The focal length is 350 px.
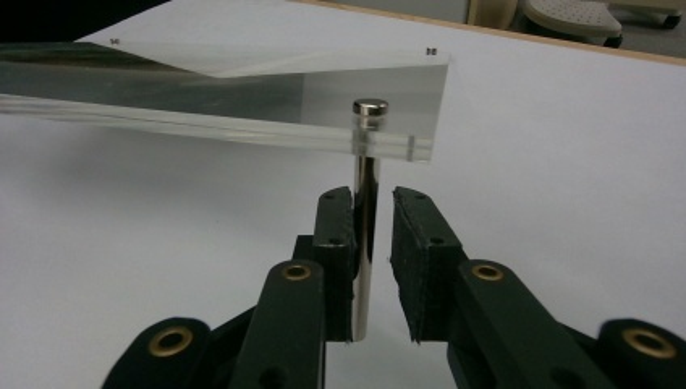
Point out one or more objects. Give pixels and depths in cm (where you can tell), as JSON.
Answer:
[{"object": "plate", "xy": [201, 98]}, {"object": "shiny metal post", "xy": [366, 219], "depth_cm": 8.8}]

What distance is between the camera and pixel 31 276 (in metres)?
0.168

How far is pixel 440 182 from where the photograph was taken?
0.185 metres

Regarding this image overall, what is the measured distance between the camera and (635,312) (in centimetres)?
13.0

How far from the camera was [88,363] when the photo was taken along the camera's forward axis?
5.36 inches

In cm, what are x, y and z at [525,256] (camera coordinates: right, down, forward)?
(7.8, 2.7, 15.0)

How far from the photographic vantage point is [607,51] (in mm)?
266

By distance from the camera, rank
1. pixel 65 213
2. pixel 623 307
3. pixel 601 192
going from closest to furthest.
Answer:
1. pixel 623 307
2. pixel 601 192
3. pixel 65 213

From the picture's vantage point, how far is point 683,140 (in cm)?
18.9

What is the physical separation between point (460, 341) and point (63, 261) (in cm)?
19.1

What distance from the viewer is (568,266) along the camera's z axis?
0.145 metres

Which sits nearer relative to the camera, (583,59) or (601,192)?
(601,192)

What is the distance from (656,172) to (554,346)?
183 millimetres

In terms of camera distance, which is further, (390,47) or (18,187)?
(390,47)

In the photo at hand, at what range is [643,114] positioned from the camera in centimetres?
20.7

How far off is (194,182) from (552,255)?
0.187 metres

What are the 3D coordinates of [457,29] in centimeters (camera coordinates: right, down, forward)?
(10.2, -14.6, 31.1)

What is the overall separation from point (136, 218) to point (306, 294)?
165 mm
